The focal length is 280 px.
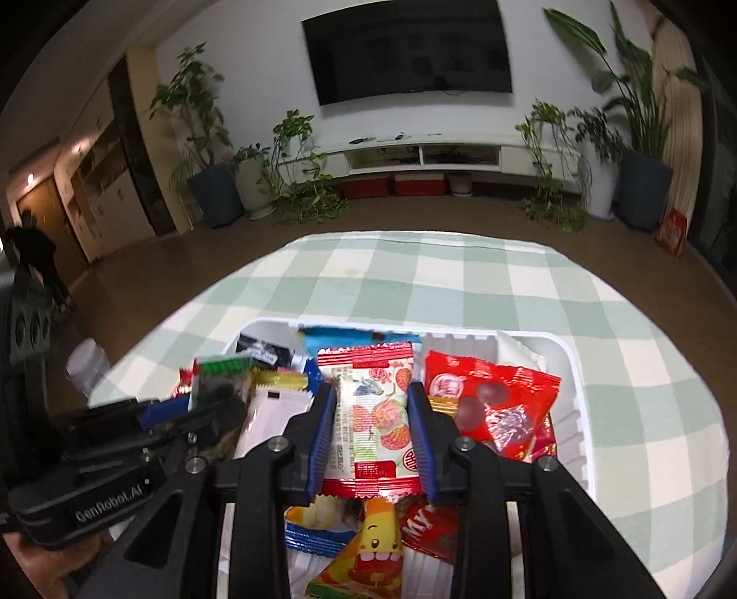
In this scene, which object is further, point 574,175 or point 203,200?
point 203,200

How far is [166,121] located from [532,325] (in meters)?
3.267

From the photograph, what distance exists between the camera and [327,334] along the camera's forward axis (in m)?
0.162

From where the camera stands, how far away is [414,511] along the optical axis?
0.358ft

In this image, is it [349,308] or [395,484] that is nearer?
[395,484]

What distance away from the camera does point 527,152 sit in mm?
1275

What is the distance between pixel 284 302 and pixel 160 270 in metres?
2.241

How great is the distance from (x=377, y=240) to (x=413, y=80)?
1787 mm

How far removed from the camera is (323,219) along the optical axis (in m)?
1.818

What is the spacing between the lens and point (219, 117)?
165.6 cm

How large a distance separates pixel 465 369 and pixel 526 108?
2104 millimetres

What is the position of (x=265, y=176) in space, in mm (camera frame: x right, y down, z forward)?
(-796, -1080, 1857)

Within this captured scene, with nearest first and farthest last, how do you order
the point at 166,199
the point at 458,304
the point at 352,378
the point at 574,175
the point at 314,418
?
the point at 314,418
the point at 352,378
the point at 458,304
the point at 574,175
the point at 166,199

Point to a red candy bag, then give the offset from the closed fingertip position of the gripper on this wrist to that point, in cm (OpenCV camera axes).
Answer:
[498, 406], offset (6.3, 0.7, -0.5)

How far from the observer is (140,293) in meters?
1.620

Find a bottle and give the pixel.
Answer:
(85, 369)

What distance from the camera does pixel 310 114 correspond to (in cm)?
167.0

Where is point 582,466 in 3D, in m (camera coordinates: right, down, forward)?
(0.122, 0.085, 0.110)

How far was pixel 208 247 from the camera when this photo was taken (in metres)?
1.905
